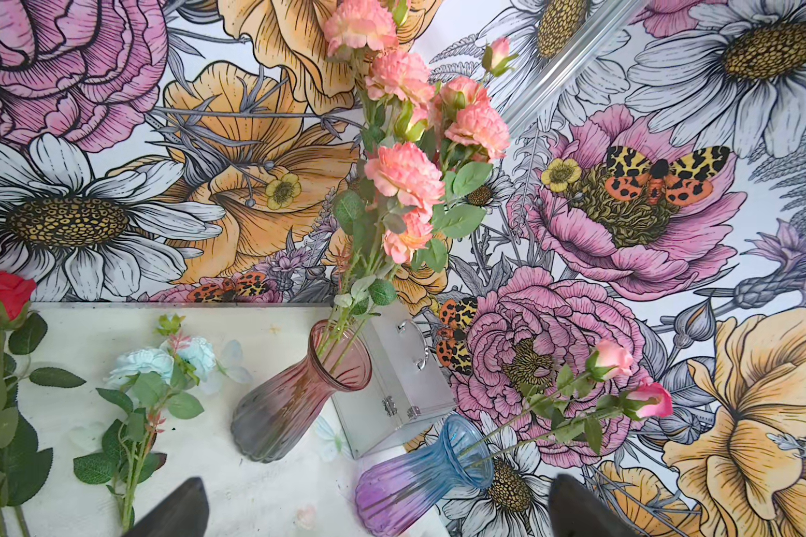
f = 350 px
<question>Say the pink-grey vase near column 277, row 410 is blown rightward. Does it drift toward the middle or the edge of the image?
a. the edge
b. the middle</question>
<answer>b. the middle</answer>
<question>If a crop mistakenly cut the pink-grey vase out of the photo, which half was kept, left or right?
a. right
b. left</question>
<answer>a. right</answer>
